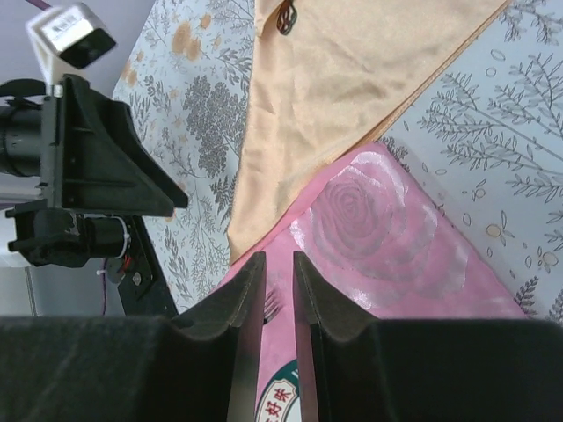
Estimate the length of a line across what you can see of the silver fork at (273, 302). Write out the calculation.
Physical size ≈ 3.1 cm
Opposite edges: (272, 319), (274, 289)
Size in the image = √((274 - 272)² + (319 - 289)²) = 30 px
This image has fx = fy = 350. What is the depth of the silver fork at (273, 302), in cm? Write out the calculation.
Distance = focal length · physical size / size in the image = 350 · 3.1 / 30 = 36.2 cm
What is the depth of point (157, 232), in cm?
49.5
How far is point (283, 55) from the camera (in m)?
0.355
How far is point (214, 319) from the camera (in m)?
0.077
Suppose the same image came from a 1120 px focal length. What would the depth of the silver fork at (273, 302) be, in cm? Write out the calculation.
Distance = focal length · physical size / size in the image = 1120 · 3.1 / 30 = 115.7 cm
